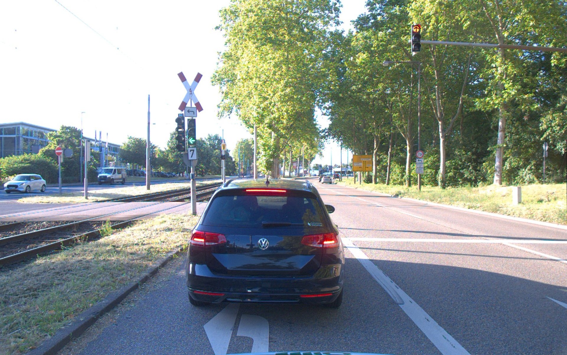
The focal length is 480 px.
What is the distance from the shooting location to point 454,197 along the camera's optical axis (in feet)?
89.3

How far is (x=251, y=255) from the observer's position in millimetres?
4634

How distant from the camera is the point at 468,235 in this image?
42.0ft

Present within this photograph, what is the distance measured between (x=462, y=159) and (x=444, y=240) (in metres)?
41.7

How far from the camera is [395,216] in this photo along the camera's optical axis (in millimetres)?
18779

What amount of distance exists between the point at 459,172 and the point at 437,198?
24020 mm

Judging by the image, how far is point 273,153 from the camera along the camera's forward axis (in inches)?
1609

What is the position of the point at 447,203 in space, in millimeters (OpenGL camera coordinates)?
(8929, -1547, -26755)

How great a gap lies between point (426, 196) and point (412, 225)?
55.1 ft

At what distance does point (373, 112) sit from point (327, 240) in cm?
5981

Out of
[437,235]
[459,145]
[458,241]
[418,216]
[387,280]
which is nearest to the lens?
[387,280]

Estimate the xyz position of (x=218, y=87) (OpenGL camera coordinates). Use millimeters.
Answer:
(-8987, 10599, -61145)

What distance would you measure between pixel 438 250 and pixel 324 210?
19.0ft

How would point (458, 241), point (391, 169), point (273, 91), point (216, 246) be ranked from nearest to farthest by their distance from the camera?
point (216, 246), point (458, 241), point (273, 91), point (391, 169)

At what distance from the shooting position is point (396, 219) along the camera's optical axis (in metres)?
17.4

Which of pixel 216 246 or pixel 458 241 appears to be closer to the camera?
pixel 216 246

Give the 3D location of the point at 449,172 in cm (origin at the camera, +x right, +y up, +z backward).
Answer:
(1755, 23, -5196)

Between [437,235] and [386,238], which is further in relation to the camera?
[437,235]

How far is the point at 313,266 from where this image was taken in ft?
15.6

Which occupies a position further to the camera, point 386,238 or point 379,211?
point 379,211

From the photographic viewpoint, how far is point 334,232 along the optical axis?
4827mm

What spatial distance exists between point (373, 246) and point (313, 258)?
5923 mm

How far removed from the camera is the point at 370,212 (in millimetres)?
20331
